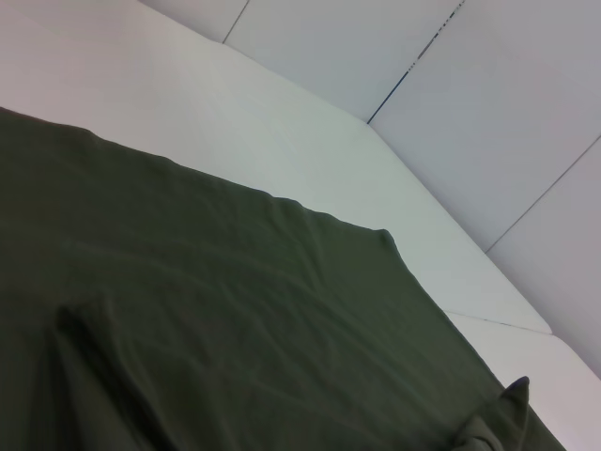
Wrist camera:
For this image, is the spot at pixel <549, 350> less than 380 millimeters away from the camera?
No

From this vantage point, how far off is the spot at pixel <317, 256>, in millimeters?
533 millimeters

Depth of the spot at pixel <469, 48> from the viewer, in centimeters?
108.8 centimeters

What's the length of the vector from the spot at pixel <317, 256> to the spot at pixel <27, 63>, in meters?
0.299 meters

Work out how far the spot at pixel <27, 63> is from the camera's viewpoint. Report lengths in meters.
0.482 meters

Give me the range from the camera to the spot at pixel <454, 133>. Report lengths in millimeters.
1086 millimeters

